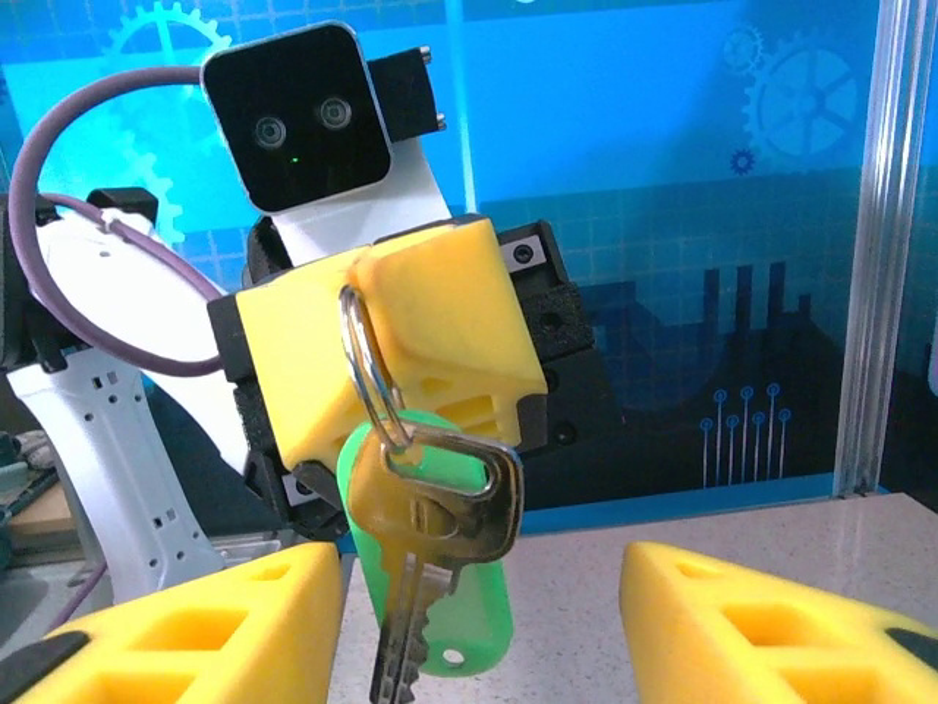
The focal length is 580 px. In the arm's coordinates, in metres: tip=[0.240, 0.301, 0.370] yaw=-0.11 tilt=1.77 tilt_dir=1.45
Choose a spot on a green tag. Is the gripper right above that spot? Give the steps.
Green tag: pixel (477, 616)
Going straight down, the gripper lands at: (479, 571)
Error right in the image ≈ -0.001 m
Error up in the image ≈ -0.004 m
Image right, in the arm's axes = (cos(yaw), sin(yaw)) = (cos(-0.11), sin(-0.11)) = (0.994, -0.110)
Image up, in the arm's axes = (-sin(yaw), cos(yaw)) = (0.110, 0.994)
Move = error right * image right + error up * image up = -0.001 * (0.994, -0.110) + (-0.004) * (0.110, 0.994) = (-0.001, -0.004) m
New position = tip + move = (0.240, 0.301) + (-0.001, -0.004) = (0.239, 0.297) m
Length of the move = sqrt((-0.001)^2 + (-0.004)^2) = 0.004 m
Lined up (within 0.02 m)? 0.004 < 0.02, so yes
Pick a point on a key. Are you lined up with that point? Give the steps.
Key: pixel (433, 506)
Going straight down, the gripper lands at: (479, 571)
Error right in the image ≈ -0.006 m
Error up in the image ≈ -0.010 m (as if seen from straight overhead; perspective puts the point's pixel above the landing spot)
Image right, in the arm's axes = (cos(yaw), sin(yaw)) = (cos(-0.11), sin(-0.11)) = (0.994, -0.110)
Image up, in the arm's axes = (-sin(yaw), cos(yaw)) = (0.110, 0.994)
Move = error right * image right + error up * image up = -0.006 * (0.994, -0.110) + (-0.010) * (0.110, 0.994) = (-0.007, -0.009) m
New position = tip + move = (0.240, 0.301) + (-0.007, -0.009) = (0.233, 0.292) m
Length of the move = sqrt((-0.007)^2 + (-0.009)^2) = 0.011 m
Lined up (within 0.02 m)? 0.011 < 0.02, so yes
